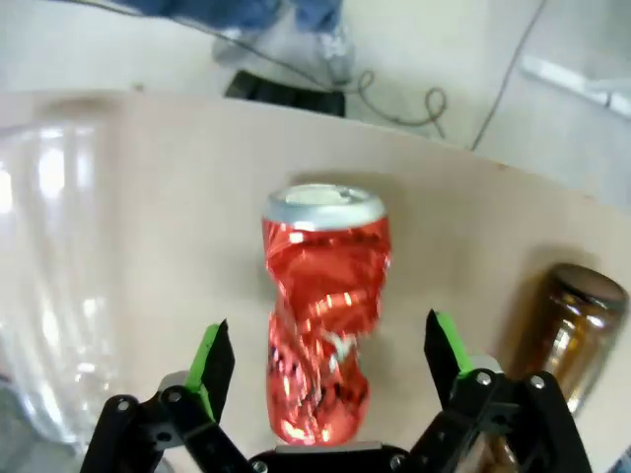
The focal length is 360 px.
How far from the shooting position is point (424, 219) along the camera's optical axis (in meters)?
0.168

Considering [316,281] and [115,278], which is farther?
[115,278]

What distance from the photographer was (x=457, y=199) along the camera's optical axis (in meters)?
0.162

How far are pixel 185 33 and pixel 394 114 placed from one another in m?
0.676

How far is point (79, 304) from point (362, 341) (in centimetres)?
19.6

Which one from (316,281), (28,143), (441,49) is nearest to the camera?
(316,281)

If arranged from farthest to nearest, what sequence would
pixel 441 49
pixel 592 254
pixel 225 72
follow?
pixel 225 72, pixel 441 49, pixel 592 254

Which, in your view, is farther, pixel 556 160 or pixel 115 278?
pixel 556 160

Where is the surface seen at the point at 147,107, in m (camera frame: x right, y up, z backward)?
(-0.089, 0.071, -0.166)

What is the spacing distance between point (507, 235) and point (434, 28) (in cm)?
92.0

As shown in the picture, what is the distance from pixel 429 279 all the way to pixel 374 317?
4.7cm

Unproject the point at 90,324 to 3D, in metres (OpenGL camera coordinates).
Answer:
(-0.163, -0.059, -0.220)

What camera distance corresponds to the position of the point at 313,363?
0.146 m

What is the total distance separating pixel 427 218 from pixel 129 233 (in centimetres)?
16.4

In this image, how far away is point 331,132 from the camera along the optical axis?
0.161 meters

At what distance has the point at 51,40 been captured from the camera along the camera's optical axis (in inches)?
37.76

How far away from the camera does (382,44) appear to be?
2.853ft

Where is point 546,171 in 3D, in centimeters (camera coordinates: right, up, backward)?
(69.3, 21.2, -91.5)

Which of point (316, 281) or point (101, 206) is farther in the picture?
point (101, 206)

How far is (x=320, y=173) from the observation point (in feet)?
0.549

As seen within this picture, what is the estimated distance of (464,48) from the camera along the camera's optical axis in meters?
0.841

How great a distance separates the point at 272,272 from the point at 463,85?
96.0 centimetres

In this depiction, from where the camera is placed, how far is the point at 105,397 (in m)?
0.247
